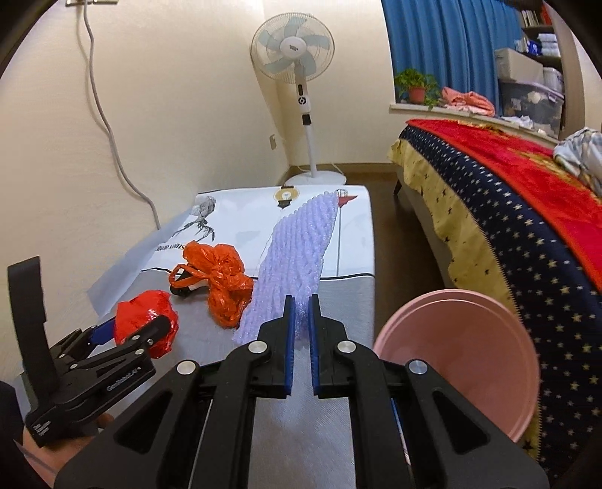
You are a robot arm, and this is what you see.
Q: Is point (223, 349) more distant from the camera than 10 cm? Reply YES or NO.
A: YES
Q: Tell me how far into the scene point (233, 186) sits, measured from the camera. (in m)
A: 0.866 m
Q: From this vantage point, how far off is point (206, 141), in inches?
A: 26.1 in
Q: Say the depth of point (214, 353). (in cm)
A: 25.6 cm
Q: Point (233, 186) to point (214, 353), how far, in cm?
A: 73.2 cm
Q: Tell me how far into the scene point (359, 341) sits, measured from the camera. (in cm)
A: 24.1 cm
